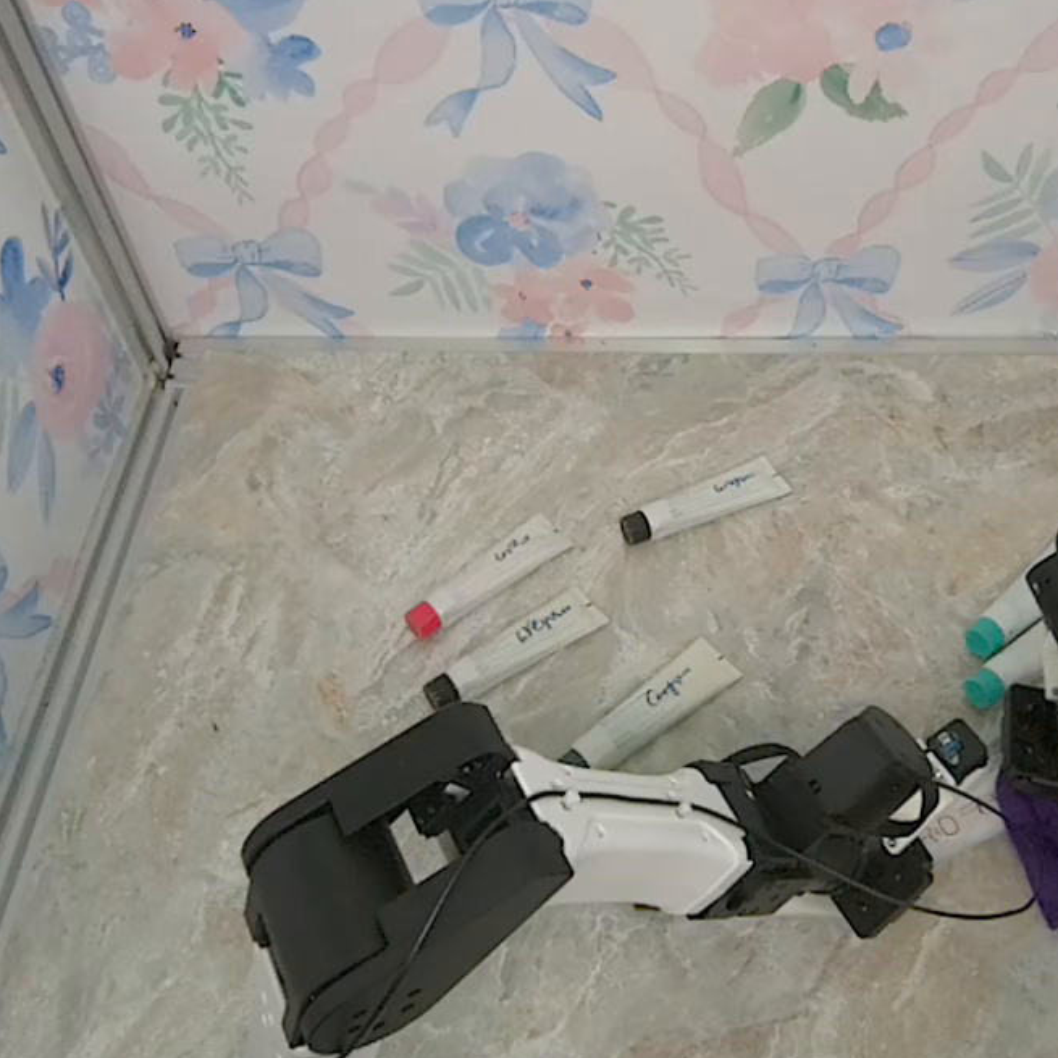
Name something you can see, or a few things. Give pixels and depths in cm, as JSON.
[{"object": "white tube black cap", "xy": [759, 485], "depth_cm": 111.4}, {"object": "white tube", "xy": [705, 674], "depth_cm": 99.3}, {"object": "white tube dark cap", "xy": [566, 621], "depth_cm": 102.3}]
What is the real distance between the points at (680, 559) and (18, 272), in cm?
61.9
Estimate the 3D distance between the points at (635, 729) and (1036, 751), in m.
0.303
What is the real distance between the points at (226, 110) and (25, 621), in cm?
47.8
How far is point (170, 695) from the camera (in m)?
0.987
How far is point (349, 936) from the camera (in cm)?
48.5
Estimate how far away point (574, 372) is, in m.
1.212
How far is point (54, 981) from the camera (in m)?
0.844
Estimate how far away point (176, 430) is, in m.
1.188
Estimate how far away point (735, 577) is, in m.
1.065
